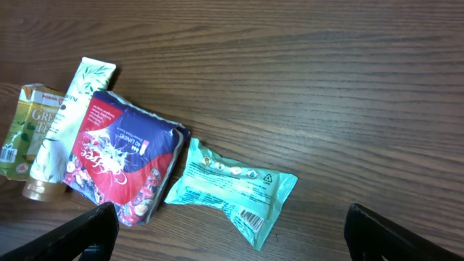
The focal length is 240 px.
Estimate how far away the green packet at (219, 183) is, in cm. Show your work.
Physical span ≈ 11.3 cm
Opposite edges: (186, 166), (278, 214)
Span in the image = √((278 − 186)² + (214 − 166)²) = 104 px
Distance from the camera = focal length × physical span / span in the image = 240 × 11.3 / 104 = 26.1 cm
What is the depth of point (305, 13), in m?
0.28
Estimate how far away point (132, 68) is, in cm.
34.6
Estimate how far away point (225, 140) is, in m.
0.29
